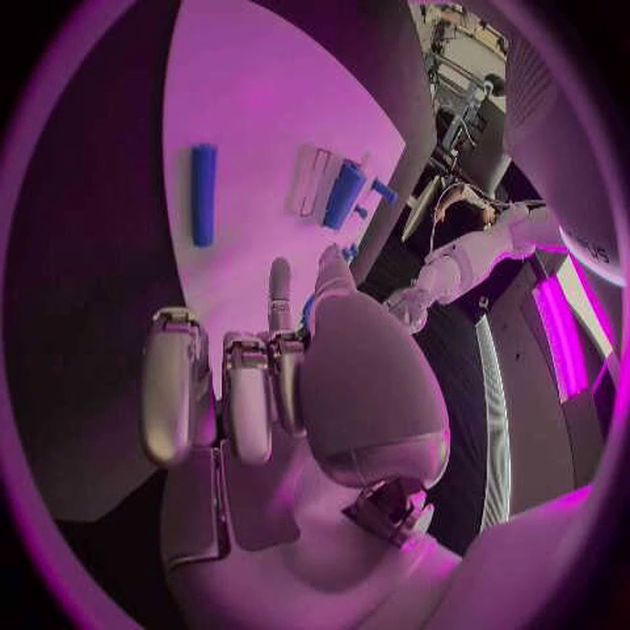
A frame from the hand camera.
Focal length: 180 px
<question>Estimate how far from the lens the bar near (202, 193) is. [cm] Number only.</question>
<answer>7.6</answer>
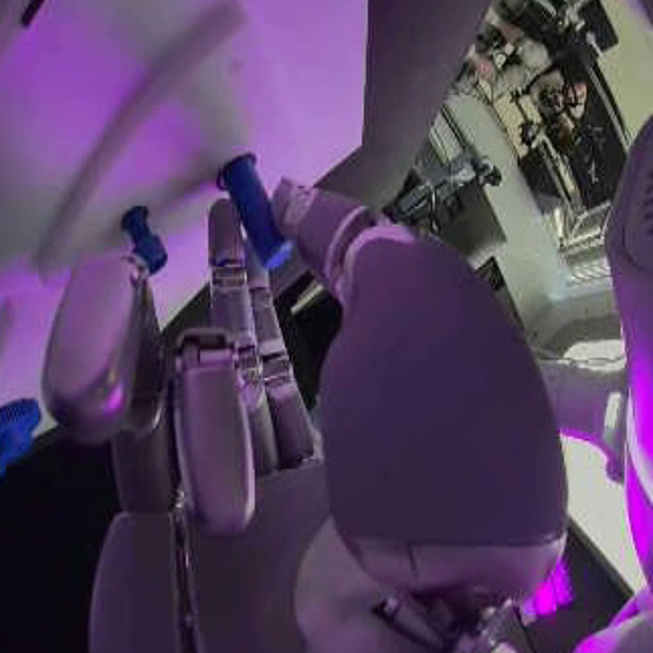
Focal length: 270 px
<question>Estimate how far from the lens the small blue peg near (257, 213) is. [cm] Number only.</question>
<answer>11.0</answer>
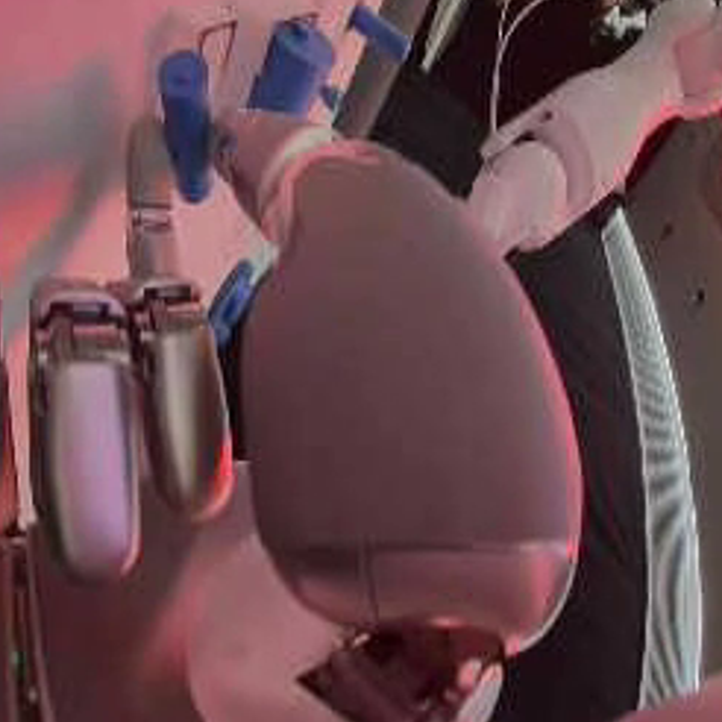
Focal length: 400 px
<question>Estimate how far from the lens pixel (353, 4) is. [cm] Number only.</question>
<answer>21.8</answer>
